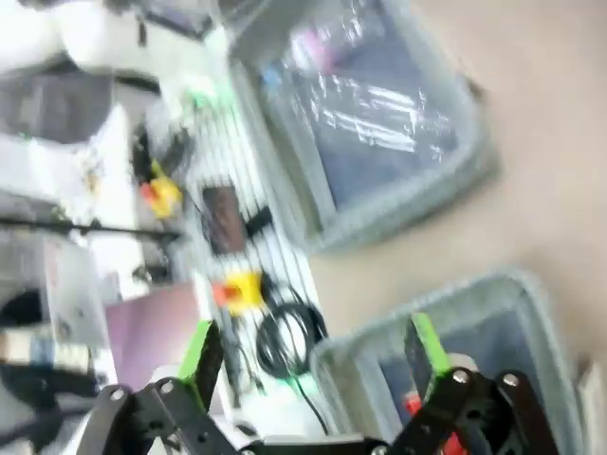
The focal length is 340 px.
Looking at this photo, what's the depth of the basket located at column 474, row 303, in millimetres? 295 mm
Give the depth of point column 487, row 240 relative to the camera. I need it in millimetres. 300 mm
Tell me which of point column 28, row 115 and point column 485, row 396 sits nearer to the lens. point column 485, row 396
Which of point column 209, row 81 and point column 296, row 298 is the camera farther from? point column 209, row 81
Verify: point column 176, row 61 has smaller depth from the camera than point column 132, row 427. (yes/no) no
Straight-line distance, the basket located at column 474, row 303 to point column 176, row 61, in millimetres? 757 mm
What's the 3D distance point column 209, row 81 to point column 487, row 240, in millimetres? 713 mm
